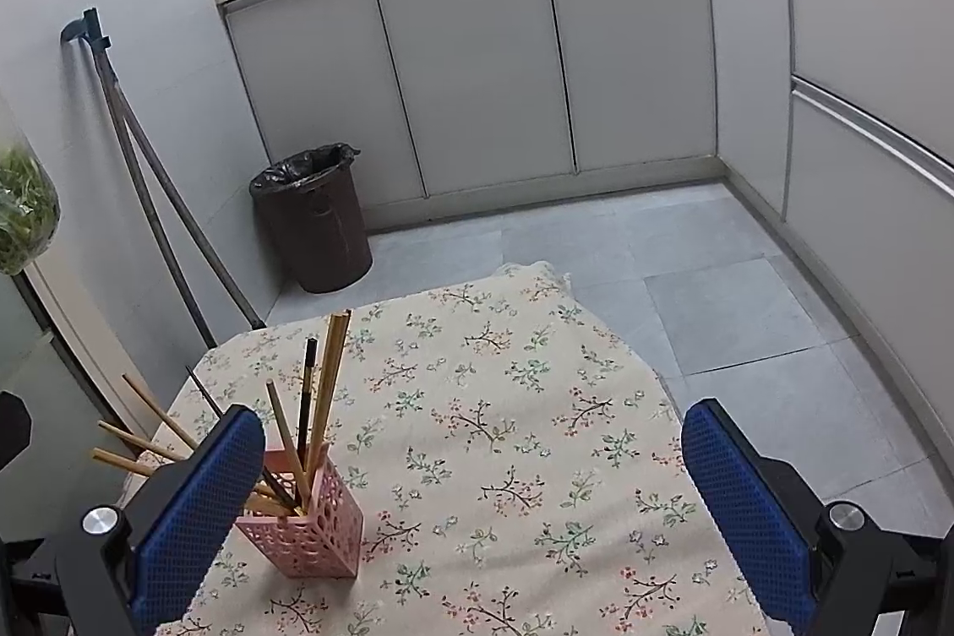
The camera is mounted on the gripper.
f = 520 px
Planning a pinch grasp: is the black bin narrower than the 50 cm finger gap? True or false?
true
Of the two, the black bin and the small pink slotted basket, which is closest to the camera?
the small pink slotted basket
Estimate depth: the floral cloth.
31.8 cm
